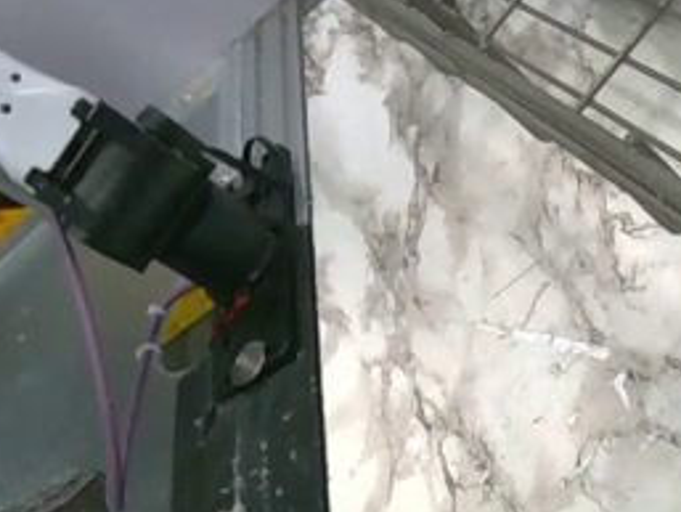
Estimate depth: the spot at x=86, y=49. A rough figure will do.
93 cm from the camera.
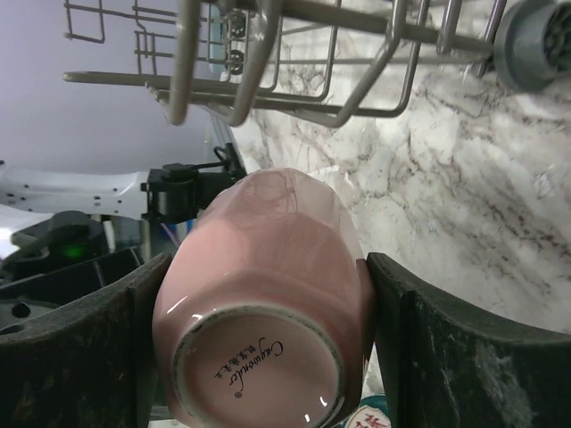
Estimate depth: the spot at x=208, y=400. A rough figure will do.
9 cm from the camera.
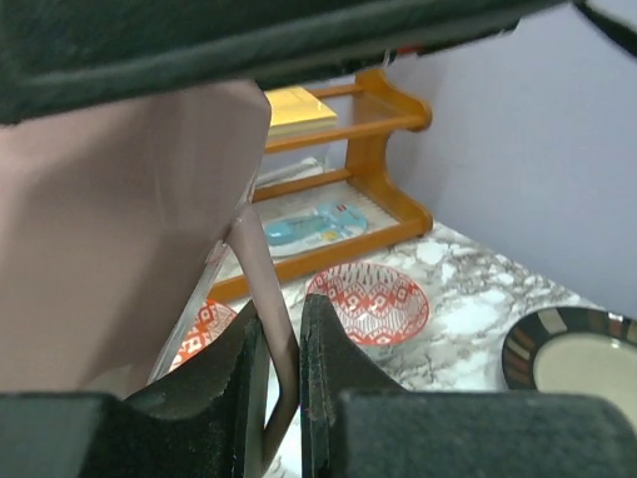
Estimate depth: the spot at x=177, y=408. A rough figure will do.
7 cm from the camera.
